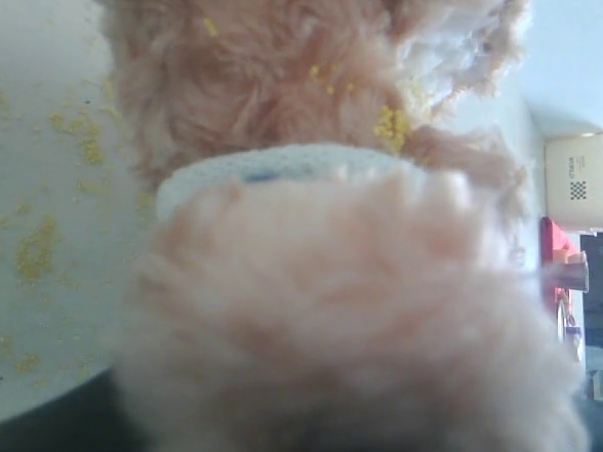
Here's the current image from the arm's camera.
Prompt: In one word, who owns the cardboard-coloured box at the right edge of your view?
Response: Unknown

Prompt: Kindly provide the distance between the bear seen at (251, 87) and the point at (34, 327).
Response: approx. 152 millimetres

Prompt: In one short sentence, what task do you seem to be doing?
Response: I seem to be handling a fluffy soft toy on a surface scattered with yellow crumbs.

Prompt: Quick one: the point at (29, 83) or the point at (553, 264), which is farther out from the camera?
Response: the point at (553, 264)

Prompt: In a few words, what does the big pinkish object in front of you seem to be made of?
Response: Fluffy, fur-like plush fabric

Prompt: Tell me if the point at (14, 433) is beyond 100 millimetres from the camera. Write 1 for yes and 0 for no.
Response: 0

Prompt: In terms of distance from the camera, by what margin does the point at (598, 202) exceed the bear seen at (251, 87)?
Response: approx. 1134 millimetres

